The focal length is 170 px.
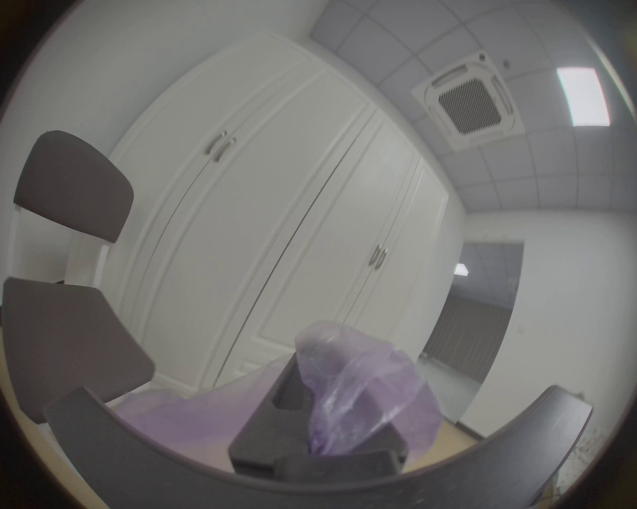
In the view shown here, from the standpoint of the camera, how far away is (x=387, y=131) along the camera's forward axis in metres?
0.770

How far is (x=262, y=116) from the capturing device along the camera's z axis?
0.531m

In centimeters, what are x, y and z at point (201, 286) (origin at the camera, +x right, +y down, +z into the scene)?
(-39.9, 10.7, 51.2)

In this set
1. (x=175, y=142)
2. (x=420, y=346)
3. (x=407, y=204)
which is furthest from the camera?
(x=420, y=346)

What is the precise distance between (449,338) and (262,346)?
7706 millimetres

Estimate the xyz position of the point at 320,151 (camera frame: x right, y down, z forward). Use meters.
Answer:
(0.011, -0.424, 0.636)

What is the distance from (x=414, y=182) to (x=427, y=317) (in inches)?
74.56

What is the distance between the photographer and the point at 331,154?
656mm

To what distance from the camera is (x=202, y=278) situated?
1.680ft

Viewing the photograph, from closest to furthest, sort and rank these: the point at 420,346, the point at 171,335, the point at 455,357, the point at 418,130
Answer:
1. the point at 171,335
2. the point at 418,130
3. the point at 420,346
4. the point at 455,357

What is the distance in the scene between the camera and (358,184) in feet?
2.355

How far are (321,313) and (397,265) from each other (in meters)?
0.477

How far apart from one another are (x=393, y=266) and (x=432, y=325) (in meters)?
1.928

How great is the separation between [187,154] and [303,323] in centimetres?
76.9

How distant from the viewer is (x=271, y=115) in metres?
0.543

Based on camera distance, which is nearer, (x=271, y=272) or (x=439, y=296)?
(x=271, y=272)

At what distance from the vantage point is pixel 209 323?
531 mm

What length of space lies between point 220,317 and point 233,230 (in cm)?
31.5

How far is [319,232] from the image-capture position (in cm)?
66.6

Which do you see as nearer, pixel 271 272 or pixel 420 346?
pixel 271 272

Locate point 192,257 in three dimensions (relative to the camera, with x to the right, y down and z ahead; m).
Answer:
(-0.420, 0.007, 0.494)

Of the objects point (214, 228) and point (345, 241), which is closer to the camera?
point (214, 228)

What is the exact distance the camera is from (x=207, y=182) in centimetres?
48.9
